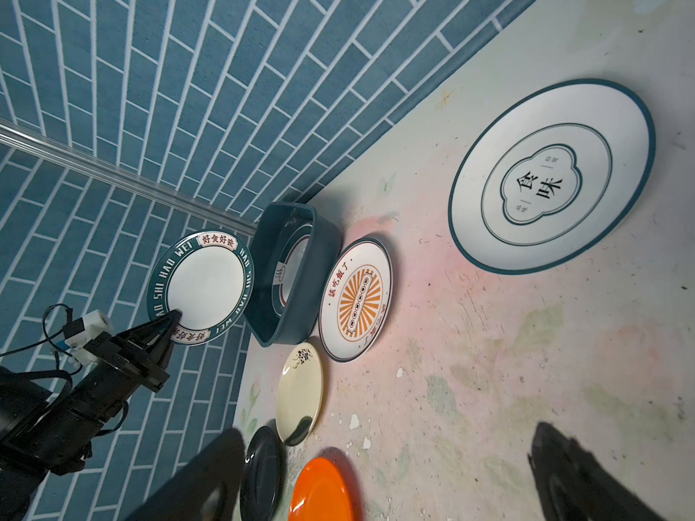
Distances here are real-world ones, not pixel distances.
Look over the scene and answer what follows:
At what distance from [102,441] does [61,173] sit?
22.06 inches

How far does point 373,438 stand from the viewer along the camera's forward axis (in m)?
0.350

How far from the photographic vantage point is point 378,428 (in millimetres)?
349

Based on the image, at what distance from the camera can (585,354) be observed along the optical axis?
201mm

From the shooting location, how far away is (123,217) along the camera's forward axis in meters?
0.800

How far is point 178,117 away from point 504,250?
0.652 meters

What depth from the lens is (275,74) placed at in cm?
52.3

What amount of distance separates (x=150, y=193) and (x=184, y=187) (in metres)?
0.082

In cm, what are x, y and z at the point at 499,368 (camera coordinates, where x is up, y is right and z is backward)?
(-9.4, 14.1, -25.1)

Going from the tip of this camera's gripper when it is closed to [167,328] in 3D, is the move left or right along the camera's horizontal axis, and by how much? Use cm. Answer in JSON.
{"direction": "left", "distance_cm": 26.8}

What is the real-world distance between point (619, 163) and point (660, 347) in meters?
0.136

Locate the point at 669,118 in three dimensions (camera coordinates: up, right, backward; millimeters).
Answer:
(103, 248, -201)

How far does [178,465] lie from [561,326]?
33.21 inches

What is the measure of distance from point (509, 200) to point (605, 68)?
0.137m

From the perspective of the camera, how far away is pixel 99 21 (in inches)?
19.52

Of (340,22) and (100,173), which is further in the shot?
(100,173)

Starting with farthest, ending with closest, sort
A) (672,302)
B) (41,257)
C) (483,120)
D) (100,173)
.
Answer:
(100,173) → (41,257) → (483,120) → (672,302)

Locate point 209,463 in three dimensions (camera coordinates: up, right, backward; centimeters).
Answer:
(-5.2, -3.7, -8.2)

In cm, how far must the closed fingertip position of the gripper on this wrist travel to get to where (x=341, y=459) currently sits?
35.5

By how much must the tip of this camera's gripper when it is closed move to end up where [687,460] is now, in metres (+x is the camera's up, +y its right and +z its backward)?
(-0.056, 0.190, -0.052)

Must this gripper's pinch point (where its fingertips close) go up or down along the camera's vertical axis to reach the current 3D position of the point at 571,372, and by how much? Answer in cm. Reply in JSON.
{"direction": "down", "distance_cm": 2.7}

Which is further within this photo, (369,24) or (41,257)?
(41,257)

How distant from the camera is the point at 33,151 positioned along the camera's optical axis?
73.7cm

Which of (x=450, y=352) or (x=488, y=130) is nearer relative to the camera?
(x=450, y=352)

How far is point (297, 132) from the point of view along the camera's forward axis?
62.4 centimetres

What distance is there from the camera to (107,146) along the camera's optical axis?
741 millimetres

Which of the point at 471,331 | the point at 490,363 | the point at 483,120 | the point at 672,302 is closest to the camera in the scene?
the point at 672,302
